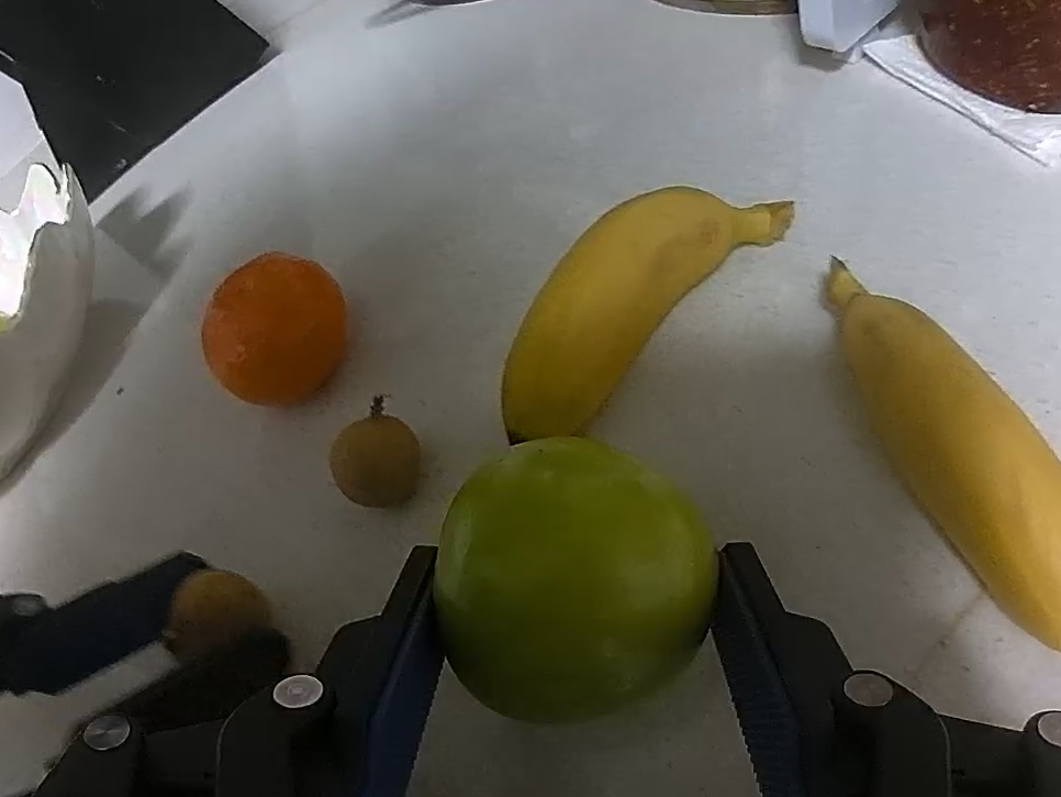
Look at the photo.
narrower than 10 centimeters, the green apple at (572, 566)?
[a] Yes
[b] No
[a]
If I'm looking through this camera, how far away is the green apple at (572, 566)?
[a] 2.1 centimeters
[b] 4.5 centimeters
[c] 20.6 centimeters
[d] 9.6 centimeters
[d]
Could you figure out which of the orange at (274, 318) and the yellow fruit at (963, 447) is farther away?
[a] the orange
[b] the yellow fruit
[a]
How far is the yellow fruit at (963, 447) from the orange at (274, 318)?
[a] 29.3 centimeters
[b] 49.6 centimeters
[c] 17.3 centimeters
[c]
